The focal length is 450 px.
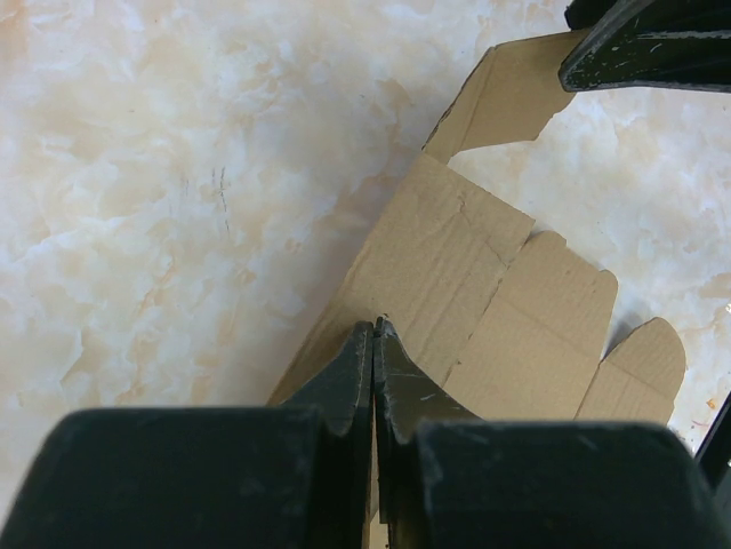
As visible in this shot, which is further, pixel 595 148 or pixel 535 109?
pixel 595 148

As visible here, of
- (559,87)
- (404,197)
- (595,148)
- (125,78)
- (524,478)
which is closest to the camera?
(524,478)

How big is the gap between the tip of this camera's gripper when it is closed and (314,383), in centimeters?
5.8

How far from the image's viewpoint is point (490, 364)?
249 millimetres

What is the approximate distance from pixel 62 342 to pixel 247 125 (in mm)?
144

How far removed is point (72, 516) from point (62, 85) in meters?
0.268

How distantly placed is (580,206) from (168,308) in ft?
0.798

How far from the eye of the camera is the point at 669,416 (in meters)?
0.262

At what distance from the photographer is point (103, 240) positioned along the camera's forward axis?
22.3cm

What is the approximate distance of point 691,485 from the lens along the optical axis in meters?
0.031

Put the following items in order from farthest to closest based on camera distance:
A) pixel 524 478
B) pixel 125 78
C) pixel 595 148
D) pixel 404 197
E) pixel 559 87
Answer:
pixel 595 148
pixel 125 78
pixel 559 87
pixel 404 197
pixel 524 478

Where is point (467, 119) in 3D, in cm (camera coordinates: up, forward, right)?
(7.3, 20.8, 4.5)

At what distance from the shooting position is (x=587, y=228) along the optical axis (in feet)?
0.891

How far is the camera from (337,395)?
85 mm

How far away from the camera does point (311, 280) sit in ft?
0.783

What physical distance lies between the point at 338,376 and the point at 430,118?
8.09 inches

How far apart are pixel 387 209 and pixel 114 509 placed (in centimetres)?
13.6

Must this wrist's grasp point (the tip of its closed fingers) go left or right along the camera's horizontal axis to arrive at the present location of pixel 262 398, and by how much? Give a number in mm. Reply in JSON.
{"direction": "left", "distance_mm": 57}

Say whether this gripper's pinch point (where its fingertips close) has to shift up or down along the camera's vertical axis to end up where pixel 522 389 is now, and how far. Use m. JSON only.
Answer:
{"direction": "down", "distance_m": 0.045}

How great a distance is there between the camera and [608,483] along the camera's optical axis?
31 millimetres

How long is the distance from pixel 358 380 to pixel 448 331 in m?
0.065

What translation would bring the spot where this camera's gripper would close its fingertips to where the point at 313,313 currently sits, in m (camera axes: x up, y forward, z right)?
(-0.001, 0.088, -0.032)

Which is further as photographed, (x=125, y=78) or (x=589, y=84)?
(x=125, y=78)

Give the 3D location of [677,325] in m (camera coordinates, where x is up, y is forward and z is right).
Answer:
(-0.031, 0.275, 0.191)

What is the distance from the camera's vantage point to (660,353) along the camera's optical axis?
0.870 ft

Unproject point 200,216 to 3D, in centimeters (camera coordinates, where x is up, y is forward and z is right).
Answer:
(3.1, 23.3, -8.9)

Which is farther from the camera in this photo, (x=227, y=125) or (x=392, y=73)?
(x=392, y=73)
